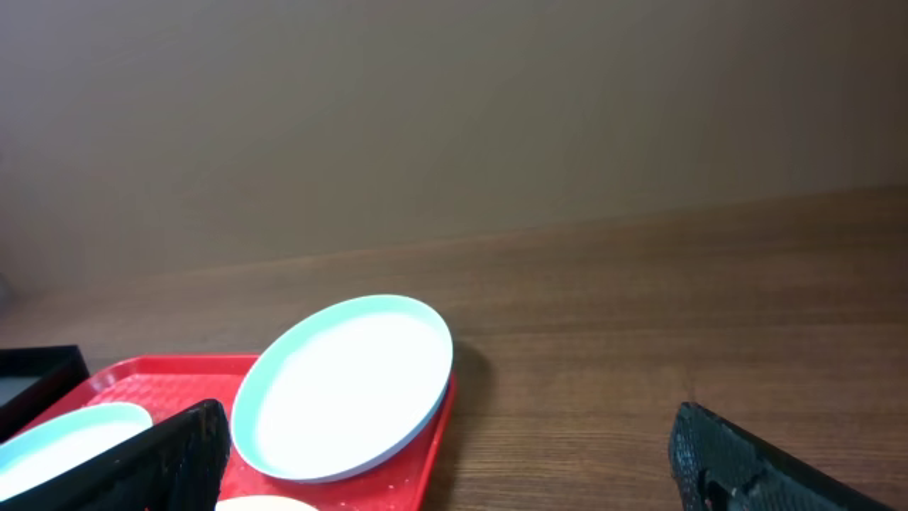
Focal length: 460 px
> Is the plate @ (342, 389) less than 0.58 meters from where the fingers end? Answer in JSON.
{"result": true}
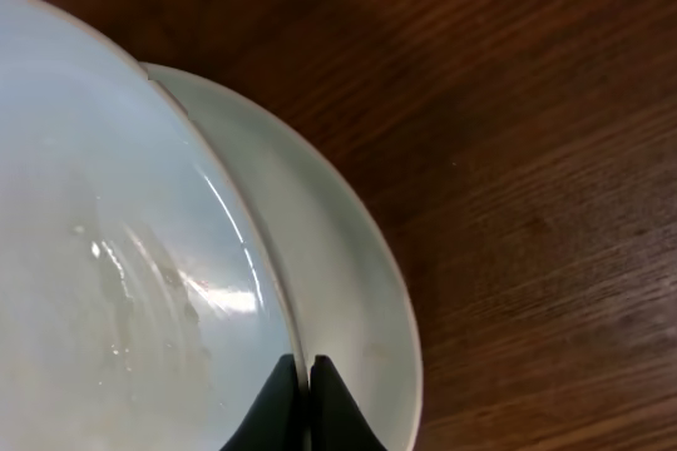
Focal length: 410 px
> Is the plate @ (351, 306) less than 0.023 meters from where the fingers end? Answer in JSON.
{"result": false}
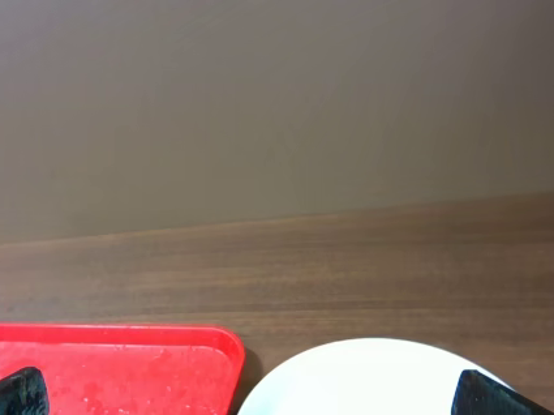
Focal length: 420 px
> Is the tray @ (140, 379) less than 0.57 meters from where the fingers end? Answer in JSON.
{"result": true}
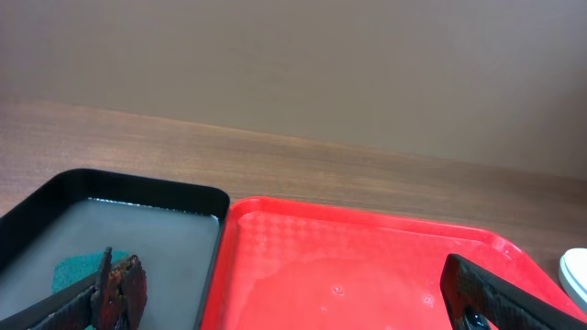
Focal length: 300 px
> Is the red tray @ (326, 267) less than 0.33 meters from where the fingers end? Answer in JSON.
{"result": true}
